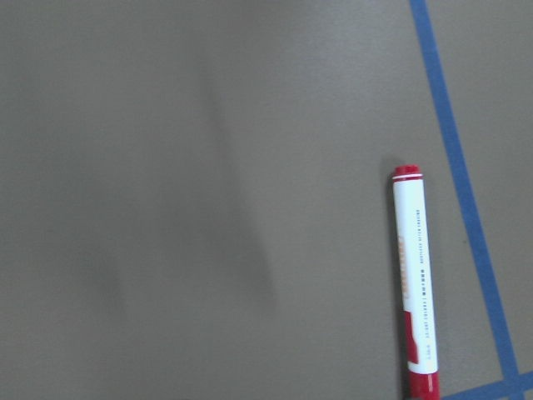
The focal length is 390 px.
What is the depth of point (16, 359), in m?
0.205
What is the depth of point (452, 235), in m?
0.226
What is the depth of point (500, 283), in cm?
22.7
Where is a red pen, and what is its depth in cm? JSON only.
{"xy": [408, 183], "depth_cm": 21.0}
